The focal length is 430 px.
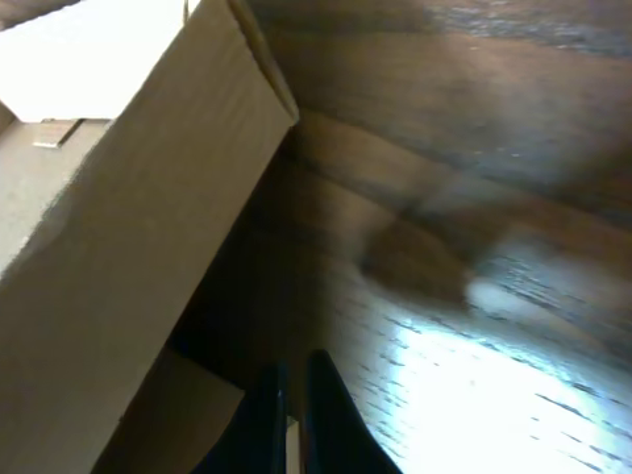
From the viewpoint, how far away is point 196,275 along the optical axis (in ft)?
0.296

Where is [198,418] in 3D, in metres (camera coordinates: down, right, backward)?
(0.066, -0.043, -0.154)

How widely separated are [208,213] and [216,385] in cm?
9.8

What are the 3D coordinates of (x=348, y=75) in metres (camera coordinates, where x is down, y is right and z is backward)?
(-0.037, 0.007, -0.099)

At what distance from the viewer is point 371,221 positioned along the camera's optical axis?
10.6 cm

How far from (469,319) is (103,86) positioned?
0.132 m

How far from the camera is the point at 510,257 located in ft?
0.291

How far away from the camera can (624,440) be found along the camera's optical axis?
8.5 centimetres

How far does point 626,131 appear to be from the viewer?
0.238 ft

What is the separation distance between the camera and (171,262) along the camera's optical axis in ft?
0.272

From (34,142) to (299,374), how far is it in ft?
0.499

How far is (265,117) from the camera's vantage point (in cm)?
9.9

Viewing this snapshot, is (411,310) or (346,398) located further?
(411,310)

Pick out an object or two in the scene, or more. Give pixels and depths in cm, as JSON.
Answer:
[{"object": "box", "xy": [67, 250], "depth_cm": 6.3}]

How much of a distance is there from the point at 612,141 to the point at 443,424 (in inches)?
2.92

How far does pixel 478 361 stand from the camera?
0.099 metres

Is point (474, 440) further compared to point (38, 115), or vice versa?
point (38, 115)
